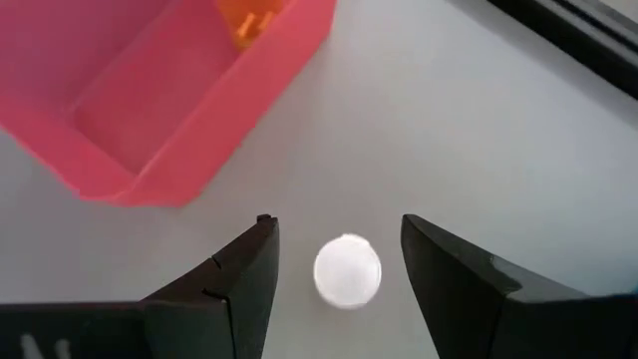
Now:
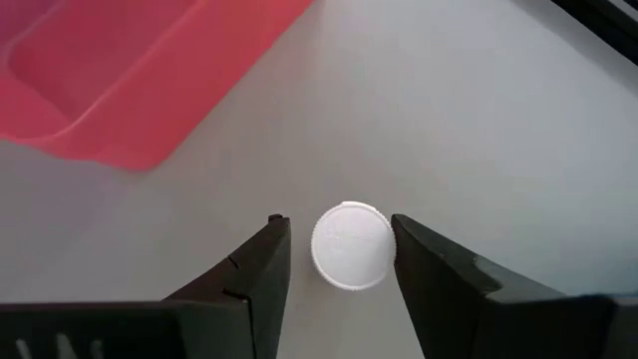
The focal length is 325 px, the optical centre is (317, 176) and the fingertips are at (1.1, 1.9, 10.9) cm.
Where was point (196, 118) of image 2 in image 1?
[225, 159]
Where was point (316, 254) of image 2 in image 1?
[317, 277]
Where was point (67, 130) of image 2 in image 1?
[134, 183]
